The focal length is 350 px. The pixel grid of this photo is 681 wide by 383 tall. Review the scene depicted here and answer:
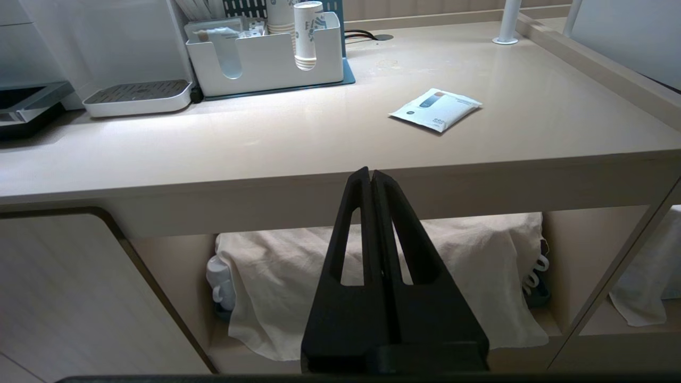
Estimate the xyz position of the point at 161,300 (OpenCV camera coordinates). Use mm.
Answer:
(-323, 189, 623)

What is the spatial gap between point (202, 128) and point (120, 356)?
549 mm

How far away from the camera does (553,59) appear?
707 mm

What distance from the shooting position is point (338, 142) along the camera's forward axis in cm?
50.7

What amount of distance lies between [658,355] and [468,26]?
945 millimetres

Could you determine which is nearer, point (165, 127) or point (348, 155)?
point (348, 155)

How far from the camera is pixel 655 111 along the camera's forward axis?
1.636ft

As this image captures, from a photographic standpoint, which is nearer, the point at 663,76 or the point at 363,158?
the point at 363,158

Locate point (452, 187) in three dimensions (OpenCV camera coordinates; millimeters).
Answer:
(151, -11, 466)

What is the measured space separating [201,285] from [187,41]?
19.75 inches

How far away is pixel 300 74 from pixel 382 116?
0.668 feet

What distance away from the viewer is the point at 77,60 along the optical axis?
642mm

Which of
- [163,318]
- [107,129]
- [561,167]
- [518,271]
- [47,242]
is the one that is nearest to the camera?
[561,167]

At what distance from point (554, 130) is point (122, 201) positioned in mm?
618

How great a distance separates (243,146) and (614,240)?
641 mm

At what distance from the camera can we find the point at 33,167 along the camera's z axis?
519 millimetres

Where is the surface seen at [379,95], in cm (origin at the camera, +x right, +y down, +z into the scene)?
(7.1, -18.2, 62.9)

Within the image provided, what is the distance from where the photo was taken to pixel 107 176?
484mm

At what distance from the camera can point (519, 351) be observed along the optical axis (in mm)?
800

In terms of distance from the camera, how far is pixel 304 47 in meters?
0.638

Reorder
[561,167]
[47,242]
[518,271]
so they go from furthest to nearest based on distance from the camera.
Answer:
[518,271] > [47,242] > [561,167]

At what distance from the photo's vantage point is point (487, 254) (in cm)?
72.5

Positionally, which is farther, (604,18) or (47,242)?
(604,18)
